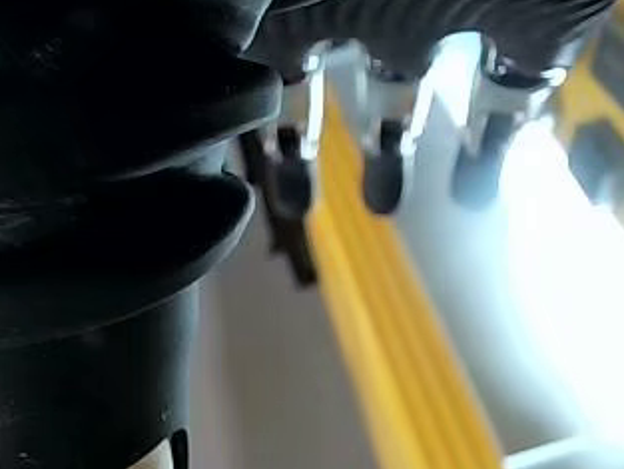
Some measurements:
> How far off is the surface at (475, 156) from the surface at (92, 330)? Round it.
Approx. 15 cm
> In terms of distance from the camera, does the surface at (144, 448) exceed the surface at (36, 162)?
Yes
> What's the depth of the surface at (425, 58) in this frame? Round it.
Approx. 14 cm
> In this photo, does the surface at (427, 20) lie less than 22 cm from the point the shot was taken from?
Yes
